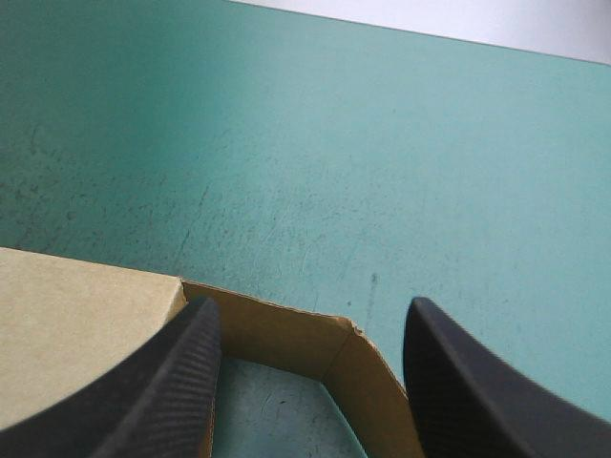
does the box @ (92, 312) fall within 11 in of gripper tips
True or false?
true
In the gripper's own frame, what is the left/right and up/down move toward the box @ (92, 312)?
left: 4.6 in and down: 2.8 in
